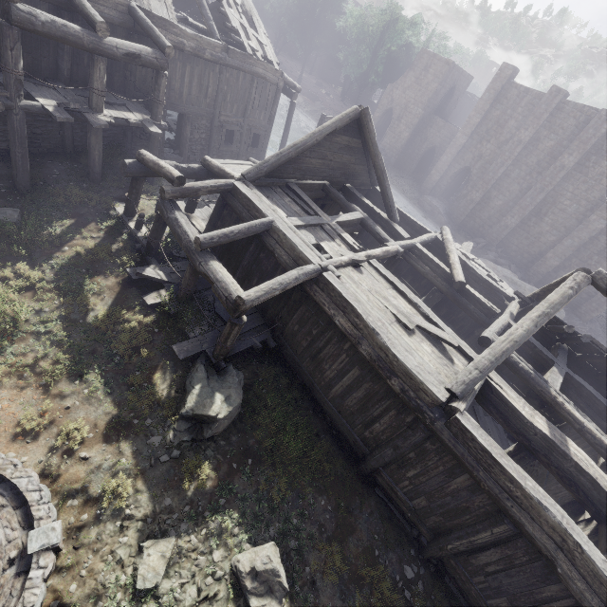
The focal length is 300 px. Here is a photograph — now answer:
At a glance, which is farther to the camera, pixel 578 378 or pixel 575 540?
pixel 578 378

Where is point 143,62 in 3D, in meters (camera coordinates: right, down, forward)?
(-5.69, -8.59, 10.80)

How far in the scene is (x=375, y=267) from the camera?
9.98m

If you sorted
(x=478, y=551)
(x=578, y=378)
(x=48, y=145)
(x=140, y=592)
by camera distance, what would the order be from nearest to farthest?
(x=140, y=592), (x=478, y=551), (x=578, y=378), (x=48, y=145)

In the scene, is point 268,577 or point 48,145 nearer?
point 268,577

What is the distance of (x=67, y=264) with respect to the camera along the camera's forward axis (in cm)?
928

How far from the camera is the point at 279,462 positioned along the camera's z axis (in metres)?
7.54

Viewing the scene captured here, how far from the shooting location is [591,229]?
25047mm

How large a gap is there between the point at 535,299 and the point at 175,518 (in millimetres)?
13098

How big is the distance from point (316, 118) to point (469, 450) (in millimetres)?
42802

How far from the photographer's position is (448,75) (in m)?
31.2

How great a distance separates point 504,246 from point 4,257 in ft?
118

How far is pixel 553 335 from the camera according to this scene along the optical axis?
1241 centimetres

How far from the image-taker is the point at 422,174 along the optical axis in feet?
125

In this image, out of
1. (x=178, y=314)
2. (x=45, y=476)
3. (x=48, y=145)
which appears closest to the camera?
(x=45, y=476)

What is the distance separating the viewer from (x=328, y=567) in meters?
6.85

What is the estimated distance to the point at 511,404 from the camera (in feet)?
26.0

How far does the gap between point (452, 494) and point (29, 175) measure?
1594cm

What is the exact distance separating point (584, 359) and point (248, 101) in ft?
68.4

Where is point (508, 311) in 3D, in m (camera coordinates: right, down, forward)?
(8.08, 0.32, 11.94)

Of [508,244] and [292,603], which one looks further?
[508,244]

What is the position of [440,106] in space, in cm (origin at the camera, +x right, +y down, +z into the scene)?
(1659, -2383, 3675)

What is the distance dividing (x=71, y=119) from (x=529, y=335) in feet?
48.3
